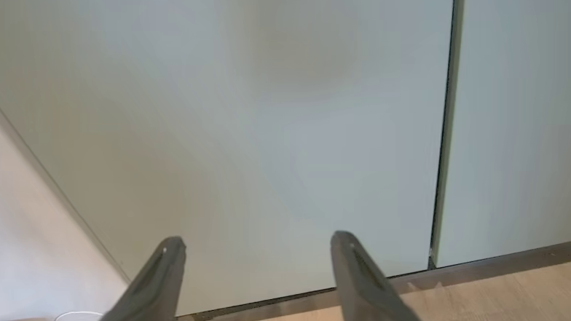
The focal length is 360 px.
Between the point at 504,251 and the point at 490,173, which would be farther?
the point at 504,251

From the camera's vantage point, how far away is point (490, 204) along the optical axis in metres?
0.459

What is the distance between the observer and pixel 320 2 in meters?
0.307

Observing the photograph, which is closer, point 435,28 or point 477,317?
point 435,28

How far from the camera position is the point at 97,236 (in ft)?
1.364

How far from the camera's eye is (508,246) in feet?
1.676

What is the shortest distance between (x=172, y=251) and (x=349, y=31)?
279mm

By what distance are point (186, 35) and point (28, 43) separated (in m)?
0.134

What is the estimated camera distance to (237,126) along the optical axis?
357mm

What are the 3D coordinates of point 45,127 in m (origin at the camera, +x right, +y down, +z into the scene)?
(-0.234, -0.033, 0.333)

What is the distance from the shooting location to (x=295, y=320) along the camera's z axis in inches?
22.88

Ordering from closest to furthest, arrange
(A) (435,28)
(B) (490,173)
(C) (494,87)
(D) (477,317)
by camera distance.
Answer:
(A) (435,28)
(C) (494,87)
(B) (490,173)
(D) (477,317)

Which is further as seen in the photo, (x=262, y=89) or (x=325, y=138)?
(x=325, y=138)

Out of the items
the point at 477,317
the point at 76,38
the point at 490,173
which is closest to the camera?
the point at 76,38

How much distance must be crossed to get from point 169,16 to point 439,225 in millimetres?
400

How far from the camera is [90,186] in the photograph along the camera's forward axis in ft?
1.230

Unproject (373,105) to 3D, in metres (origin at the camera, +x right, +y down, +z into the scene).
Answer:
(0.086, -0.053, 0.363)

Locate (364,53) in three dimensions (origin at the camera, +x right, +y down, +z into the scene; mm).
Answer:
(70, -94, 334)

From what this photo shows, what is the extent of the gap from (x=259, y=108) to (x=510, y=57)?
239 millimetres

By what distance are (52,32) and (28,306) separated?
0.426 meters

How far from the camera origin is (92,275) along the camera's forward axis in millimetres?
455

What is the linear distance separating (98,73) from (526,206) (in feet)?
1.700

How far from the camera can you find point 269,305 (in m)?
0.611
